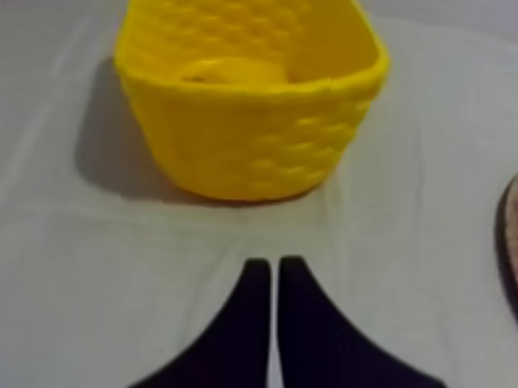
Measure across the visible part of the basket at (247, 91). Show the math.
Actual span ≈ 17.7 cm
Opposite edges: (114, 65), (375, 96)
Apparent span = √((375 - 114)² + (96 - 65)²) = 263 px
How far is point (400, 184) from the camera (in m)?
0.426
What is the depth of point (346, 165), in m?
0.440
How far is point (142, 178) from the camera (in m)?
0.402
